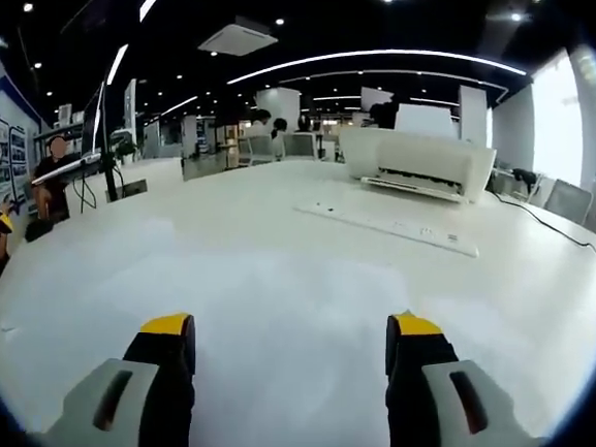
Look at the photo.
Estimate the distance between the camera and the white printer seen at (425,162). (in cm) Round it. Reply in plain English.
It's roughly 48 cm from the lens.
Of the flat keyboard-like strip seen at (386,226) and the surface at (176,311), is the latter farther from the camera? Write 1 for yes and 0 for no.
0
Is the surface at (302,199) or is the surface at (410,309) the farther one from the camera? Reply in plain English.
The surface at (302,199) is deeper.
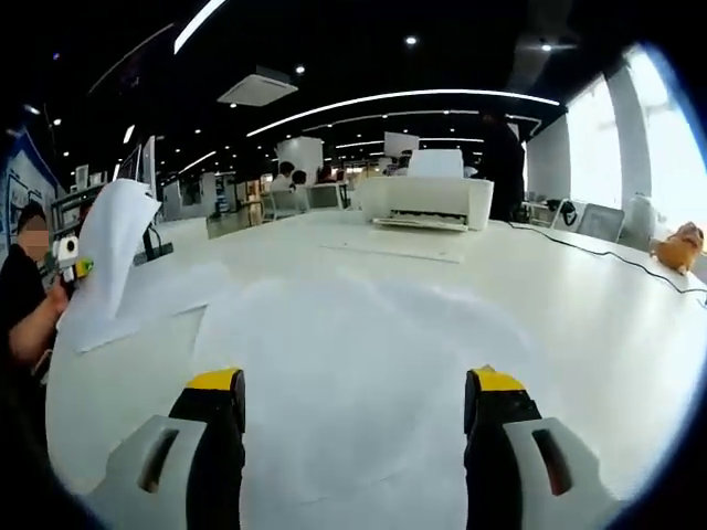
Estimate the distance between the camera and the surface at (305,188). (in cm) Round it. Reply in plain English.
It's roughly 265 cm from the lens.
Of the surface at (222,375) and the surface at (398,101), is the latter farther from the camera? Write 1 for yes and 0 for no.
1
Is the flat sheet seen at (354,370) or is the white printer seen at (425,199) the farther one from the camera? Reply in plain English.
The white printer is deeper.
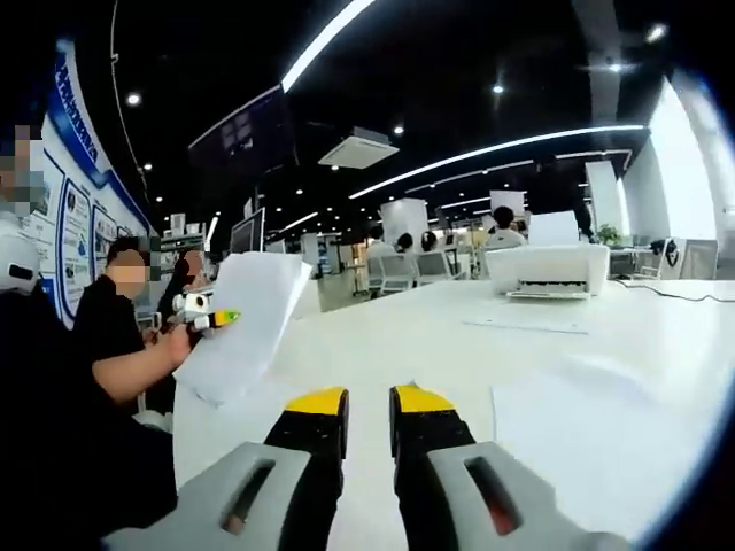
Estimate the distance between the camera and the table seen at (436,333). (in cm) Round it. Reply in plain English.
It's roughly 47 cm from the lens.
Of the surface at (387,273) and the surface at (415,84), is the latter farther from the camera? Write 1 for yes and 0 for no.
0
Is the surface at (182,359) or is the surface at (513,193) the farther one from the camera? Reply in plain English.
The surface at (513,193) is deeper.
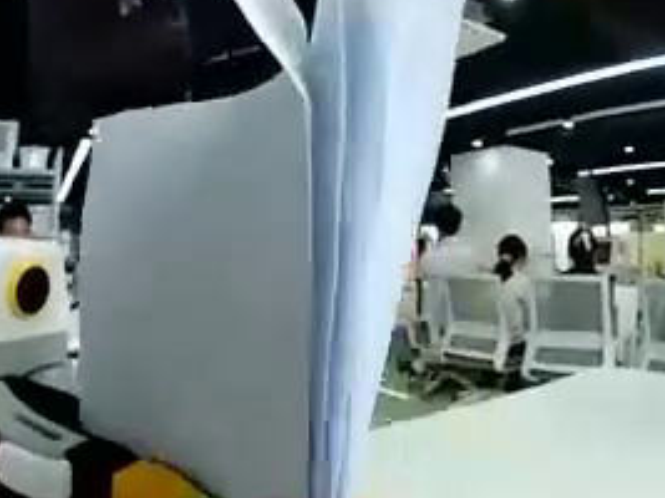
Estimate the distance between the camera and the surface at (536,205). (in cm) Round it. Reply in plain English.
It's roughly 613 cm from the lens.
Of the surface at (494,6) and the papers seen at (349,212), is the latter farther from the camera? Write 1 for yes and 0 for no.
0
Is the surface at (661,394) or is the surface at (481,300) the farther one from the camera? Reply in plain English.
The surface at (481,300) is deeper.
